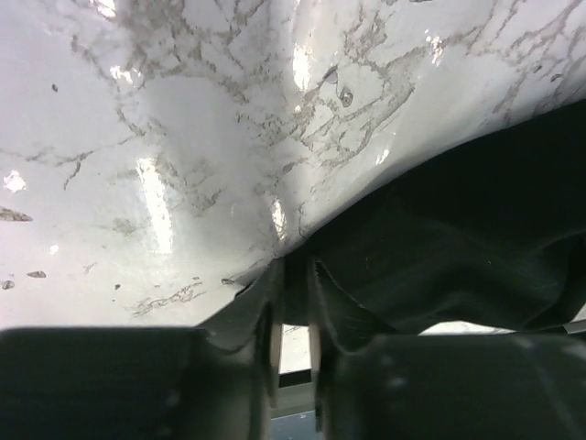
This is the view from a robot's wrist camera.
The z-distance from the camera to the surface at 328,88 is 93 mm.
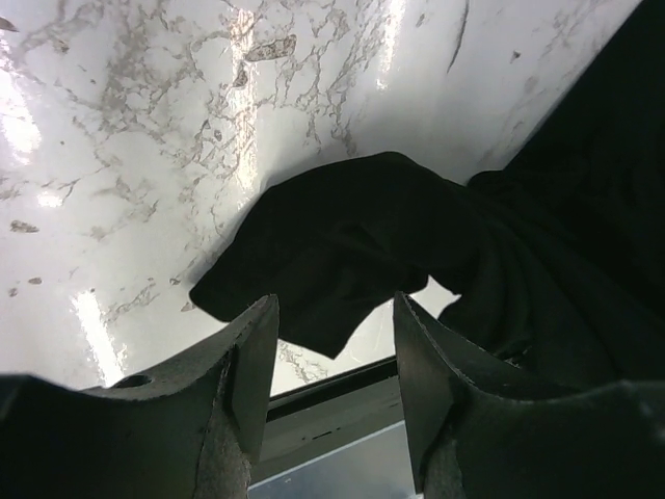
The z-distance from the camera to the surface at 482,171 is 323 mm.
